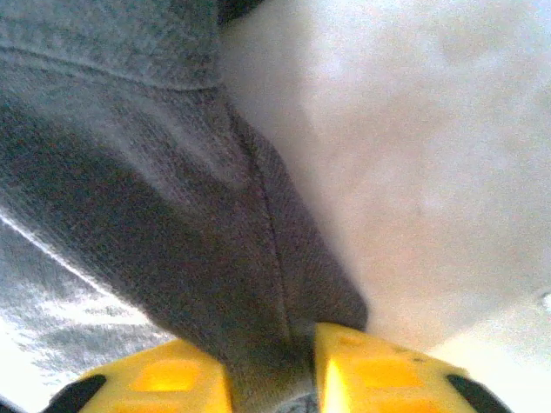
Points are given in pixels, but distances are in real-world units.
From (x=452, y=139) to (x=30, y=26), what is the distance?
3.34 inches

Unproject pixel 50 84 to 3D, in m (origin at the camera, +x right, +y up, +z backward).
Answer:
(-0.047, 0.025, -0.070)

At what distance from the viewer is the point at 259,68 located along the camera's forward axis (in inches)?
2.82

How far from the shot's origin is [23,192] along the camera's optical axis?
66mm

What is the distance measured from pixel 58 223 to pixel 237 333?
4.5cm

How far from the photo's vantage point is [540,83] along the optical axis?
0.055m

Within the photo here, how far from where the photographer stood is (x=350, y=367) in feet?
0.218

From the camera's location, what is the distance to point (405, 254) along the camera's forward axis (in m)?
0.076

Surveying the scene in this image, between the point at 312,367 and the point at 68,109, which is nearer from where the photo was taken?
the point at 68,109

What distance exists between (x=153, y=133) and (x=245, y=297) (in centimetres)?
4.3

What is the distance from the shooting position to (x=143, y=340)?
10.3 cm

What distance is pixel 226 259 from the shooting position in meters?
0.081

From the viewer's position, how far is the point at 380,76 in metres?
0.063

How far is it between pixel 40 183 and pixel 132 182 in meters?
0.017

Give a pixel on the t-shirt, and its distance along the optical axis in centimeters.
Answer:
(171,223), 7.5 centimeters

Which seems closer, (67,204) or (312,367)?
(67,204)

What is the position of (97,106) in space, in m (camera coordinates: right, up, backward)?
(-0.037, 0.021, -0.071)
